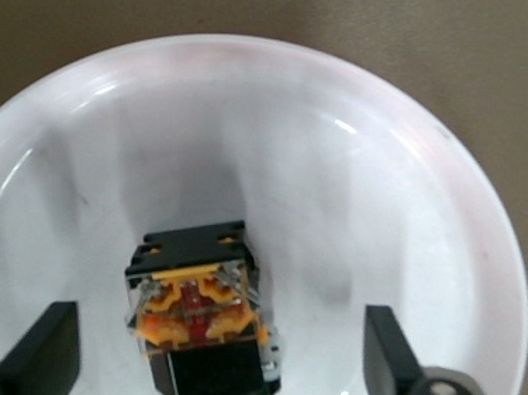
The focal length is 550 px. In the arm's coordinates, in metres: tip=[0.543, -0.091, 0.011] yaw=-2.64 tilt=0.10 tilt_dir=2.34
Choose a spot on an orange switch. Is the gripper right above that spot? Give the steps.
Orange switch: pixel (204, 331)
Going straight down, the gripper lands at: (226, 324)
Gap right in the picture: about -0.005 m
Gap up in the picture: about 0.009 m
Picture right, in the arm's axes = (cos(yaw), sin(yaw)) = (cos(-2.64), sin(-2.64)) = (-0.877, -0.481)
Picture up, in the arm's axes = (-sin(yaw), cos(yaw)) = (0.481, -0.877)
Move = gap right * picture right + gap up * picture up = -0.005 * (-0.877, -0.481) + 0.009 * (0.481, -0.877) = (0.009, -0.005) m
New position = tip + move = (0.543, -0.091) + (0.009, -0.005) = (0.552, -0.096) m
Length of the move = sqrt(0.009^2 + (-0.005)^2) = 0.010 m
Lined up (within 0.02 m)? 0.010 < 0.02, so yes
